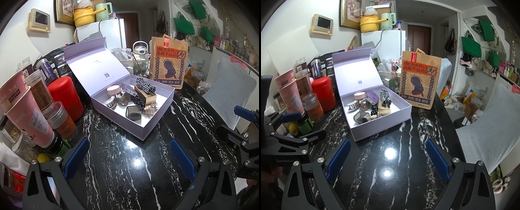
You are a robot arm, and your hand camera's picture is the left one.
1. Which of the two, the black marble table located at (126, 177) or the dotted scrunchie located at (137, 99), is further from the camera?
The dotted scrunchie.
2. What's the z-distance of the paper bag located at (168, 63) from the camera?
About 35.9 centimeters.
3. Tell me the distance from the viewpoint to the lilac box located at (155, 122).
About 28.7 centimeters.
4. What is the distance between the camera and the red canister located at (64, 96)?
About 26.1 centimeters.
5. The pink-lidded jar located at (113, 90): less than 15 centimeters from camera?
No.
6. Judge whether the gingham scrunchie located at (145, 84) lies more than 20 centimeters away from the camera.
Yes.
